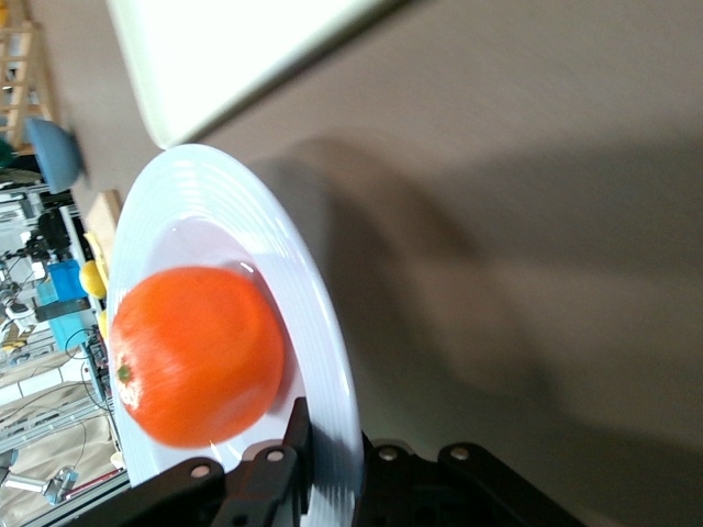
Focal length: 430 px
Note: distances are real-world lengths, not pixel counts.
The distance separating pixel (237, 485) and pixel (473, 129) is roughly 11.3 cm.
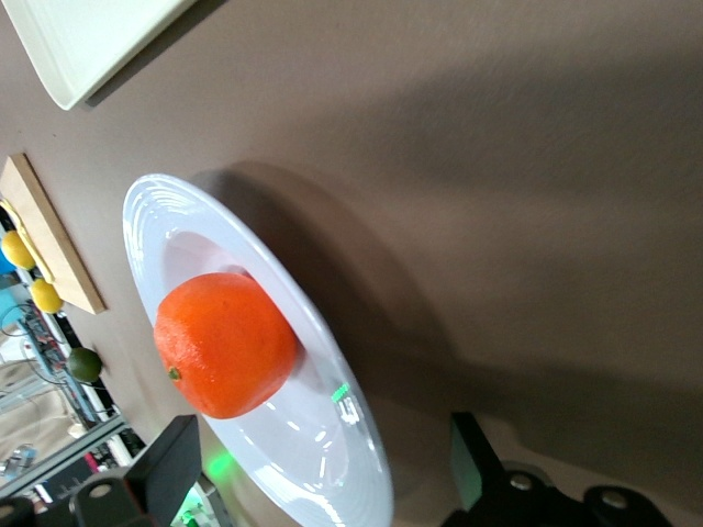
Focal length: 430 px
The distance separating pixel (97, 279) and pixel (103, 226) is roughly 17.9 cm.
